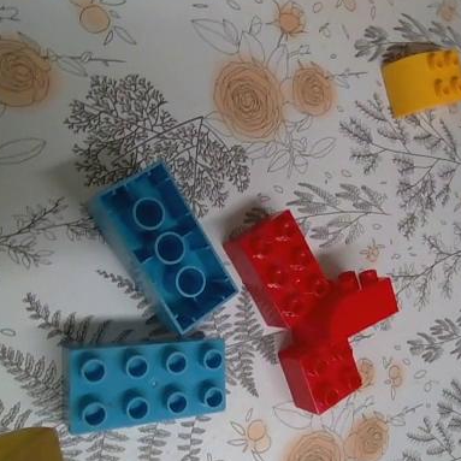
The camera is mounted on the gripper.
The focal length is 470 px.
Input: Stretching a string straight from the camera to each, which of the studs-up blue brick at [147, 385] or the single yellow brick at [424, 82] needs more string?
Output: The single yellow brick
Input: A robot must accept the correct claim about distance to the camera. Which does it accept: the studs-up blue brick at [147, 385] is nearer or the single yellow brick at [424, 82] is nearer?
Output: The studs-up blue brick is nearer
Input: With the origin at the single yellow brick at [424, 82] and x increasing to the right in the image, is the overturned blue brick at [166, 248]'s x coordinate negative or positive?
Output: Negative
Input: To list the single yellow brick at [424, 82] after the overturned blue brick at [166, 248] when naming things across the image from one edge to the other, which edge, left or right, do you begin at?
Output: Left
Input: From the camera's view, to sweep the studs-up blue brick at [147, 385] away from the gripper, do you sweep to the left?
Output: Yes
